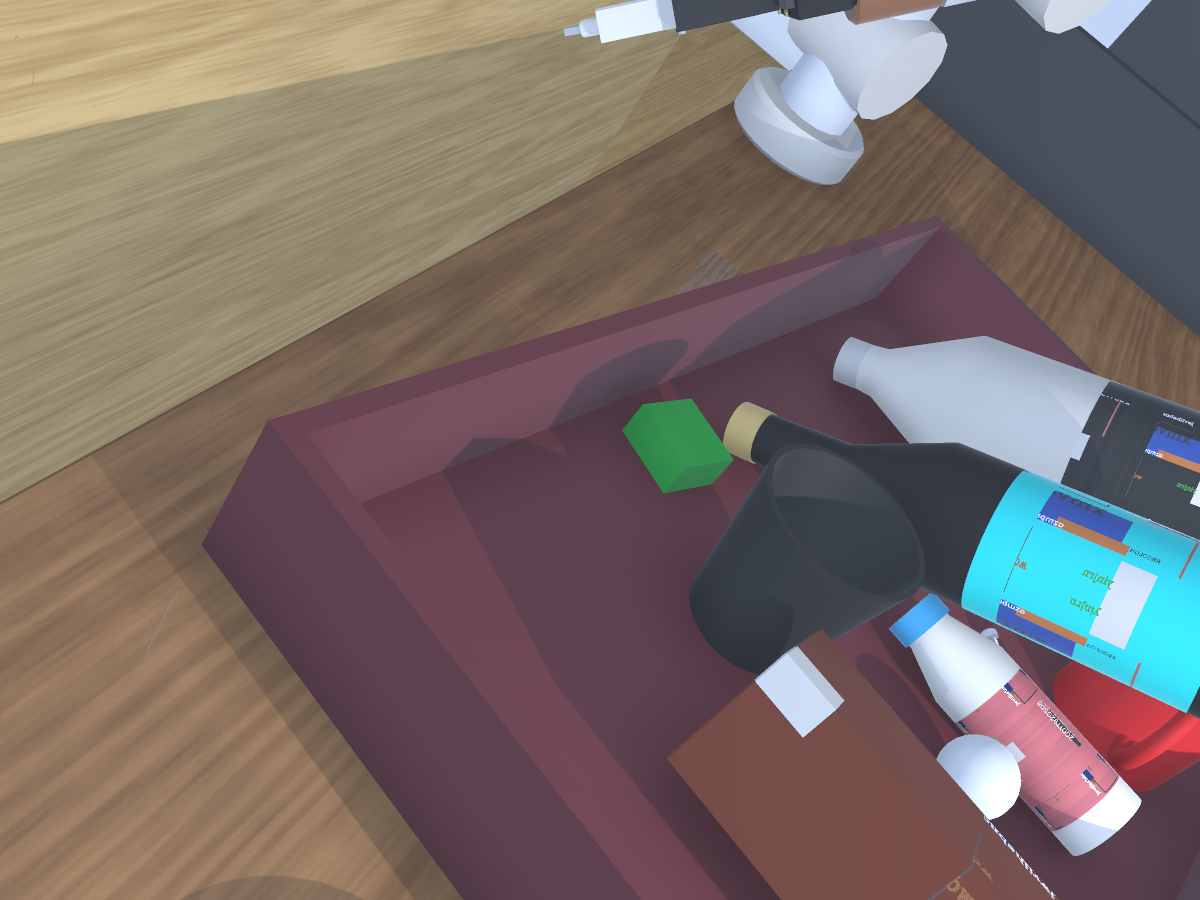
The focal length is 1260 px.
Q: What distance is the cup at column 782, row 582 from the camera at?
A: 55 cm.
Q: So how far is the block at column 677, row 445 from the cup at column 782, row 582?
A: 12 cm.
Q: How far from the camera would you say the bottle at column 1019, row 725 is?
A: 62 cm.
Q: please estimate depth for the block at column 677, row 445
A: 64 cm.
Q: Any idea how far the bottle at column 1019, row 725 is from the surface at column 473, row 348?
A: 33 cm.
Q: how far away is the surface at column 438, row 596 from the surface at column 1179, row 656
A: 33 cm.
